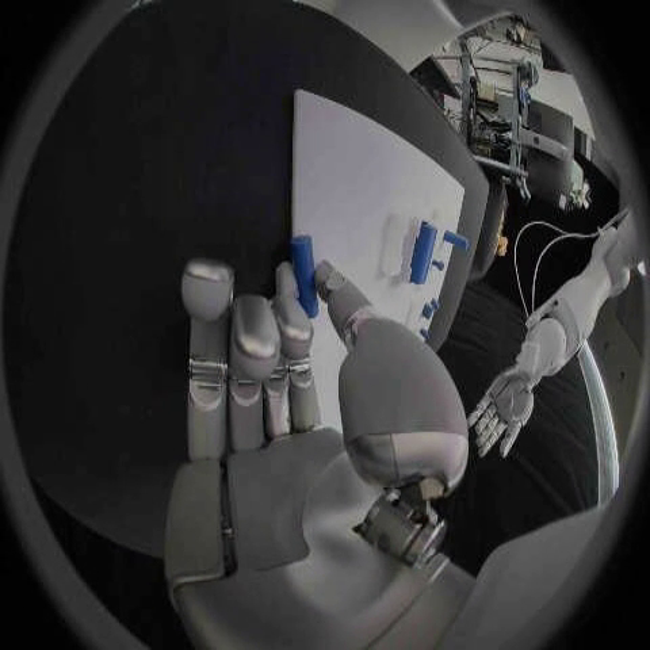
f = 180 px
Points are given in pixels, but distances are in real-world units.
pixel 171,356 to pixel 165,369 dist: 1.1 centimetres
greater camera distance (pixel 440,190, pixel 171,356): Pixel 440,190
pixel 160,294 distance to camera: 8.9 centimetres
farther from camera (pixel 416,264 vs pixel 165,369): Pixel 416,264
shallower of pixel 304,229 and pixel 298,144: Pixel 298,144
